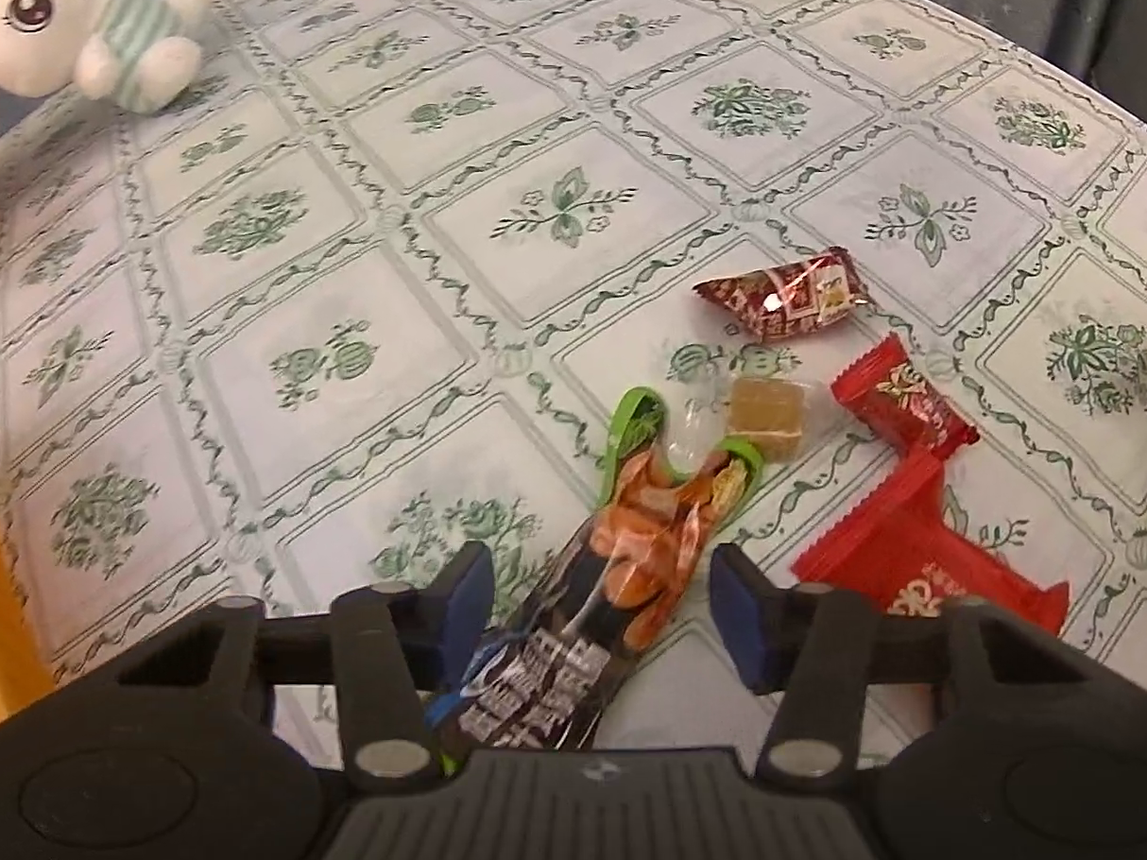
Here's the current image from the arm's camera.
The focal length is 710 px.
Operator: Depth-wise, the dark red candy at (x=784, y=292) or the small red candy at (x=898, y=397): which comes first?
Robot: The small red candy
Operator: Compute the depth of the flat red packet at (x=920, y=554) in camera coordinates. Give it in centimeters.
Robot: 14.8 cm
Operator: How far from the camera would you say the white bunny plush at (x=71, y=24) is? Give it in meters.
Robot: 0.268 m
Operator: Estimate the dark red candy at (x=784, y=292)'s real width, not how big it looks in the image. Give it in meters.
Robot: 0.022 m
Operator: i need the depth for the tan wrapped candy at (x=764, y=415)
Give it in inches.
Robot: 7.3 in
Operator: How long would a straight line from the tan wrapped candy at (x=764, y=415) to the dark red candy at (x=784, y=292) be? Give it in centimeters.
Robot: 4.0 cm
